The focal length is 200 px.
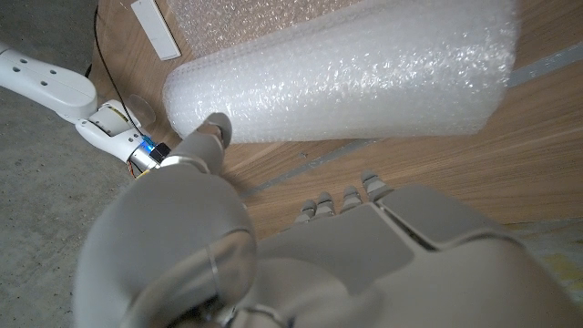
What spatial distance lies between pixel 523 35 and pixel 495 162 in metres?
0.168

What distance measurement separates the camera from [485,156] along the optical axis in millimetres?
312

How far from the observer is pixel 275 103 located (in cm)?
24.7

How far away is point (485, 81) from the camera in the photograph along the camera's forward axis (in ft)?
0.533

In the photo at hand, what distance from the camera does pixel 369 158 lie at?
389 mm

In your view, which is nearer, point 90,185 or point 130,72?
point 130,72

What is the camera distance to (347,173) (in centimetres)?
43.3

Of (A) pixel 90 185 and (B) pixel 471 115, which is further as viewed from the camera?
(A) pixel 90 185

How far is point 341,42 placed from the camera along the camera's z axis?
0.202 m

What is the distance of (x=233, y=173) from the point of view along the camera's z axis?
1.920 feet

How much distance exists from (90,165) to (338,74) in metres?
0.892

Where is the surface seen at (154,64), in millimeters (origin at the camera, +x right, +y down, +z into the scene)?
(-277, -202, 423)

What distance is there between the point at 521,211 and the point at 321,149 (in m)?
0.355

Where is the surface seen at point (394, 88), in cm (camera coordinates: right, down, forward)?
(10.1, -6.9, 19.0)

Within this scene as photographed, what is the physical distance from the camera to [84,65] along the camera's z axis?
2.515 feet

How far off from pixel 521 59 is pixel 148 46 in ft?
1.900

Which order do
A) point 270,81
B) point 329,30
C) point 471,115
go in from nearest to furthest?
point 471,115 < point 329,30 < point 270,81

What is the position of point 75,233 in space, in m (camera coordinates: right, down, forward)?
(-0.673, 0.187, 0.644)

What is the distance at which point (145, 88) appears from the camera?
482mm

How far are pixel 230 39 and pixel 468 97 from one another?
32.5cm

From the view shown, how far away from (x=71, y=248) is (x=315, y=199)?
30.27 inches

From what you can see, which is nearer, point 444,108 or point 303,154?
point 444,108

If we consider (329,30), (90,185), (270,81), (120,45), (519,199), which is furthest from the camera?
(90,185)
